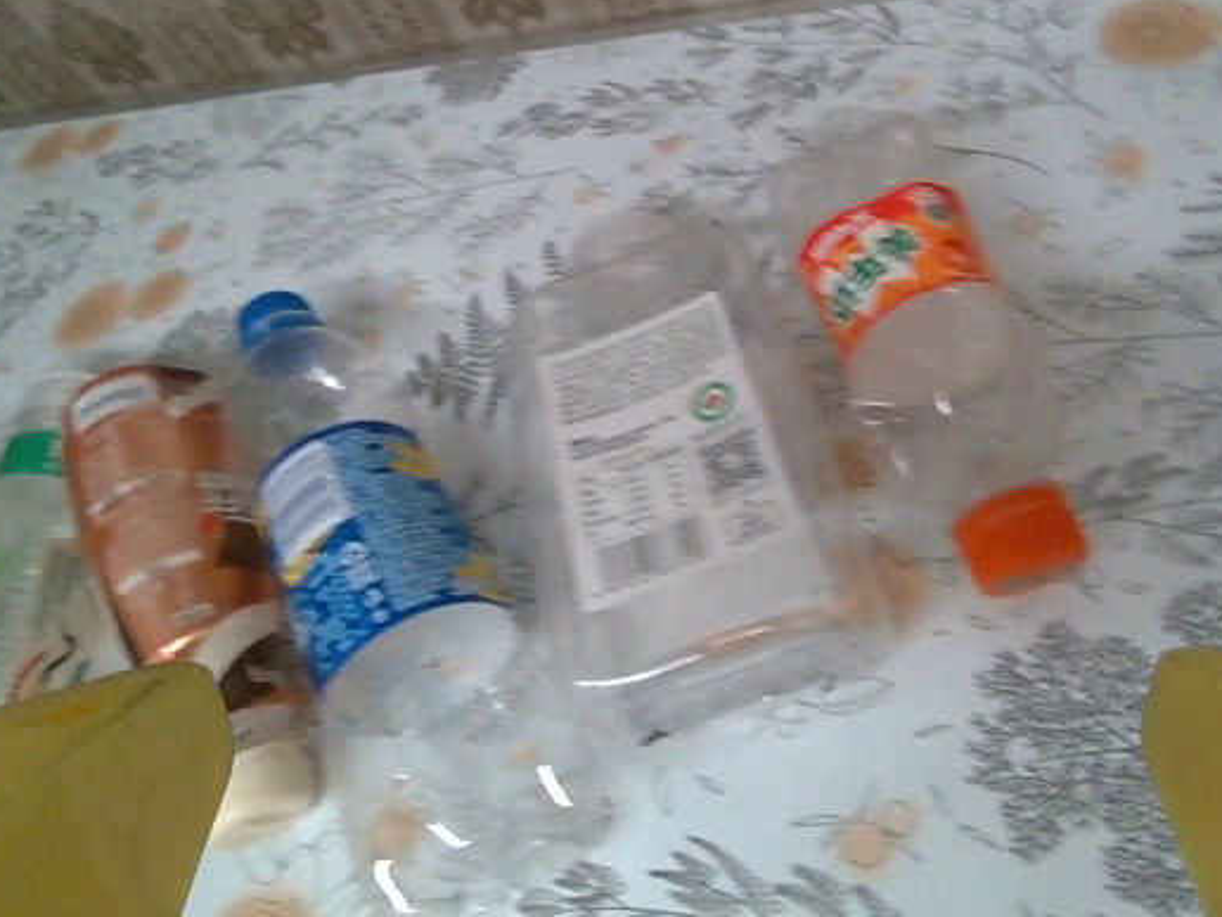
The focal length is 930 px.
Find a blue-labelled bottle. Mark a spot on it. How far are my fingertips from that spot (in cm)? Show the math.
Where the fingertips would meet: at (686, 700), depth ≈ 9.3 cm
Blue-labelled bottle: at (401, 619), depth ≈ 24.2 cm
Ahead = object depth - fingertip depth = 24.2 - 9.3 = 14.9 cm
Right of the fingertips ≈ -7.3 cm
Down from the fingertips ≈ 3.6 cm
Straight-line distance = sqrt(ahead^2 + right^2 + down^2) = sqrt(14.9^2 + (-7.3)^2 + 3.6^2) = 17.0 cm
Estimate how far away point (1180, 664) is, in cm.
8.8
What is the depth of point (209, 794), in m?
0.091
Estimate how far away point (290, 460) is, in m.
0.282
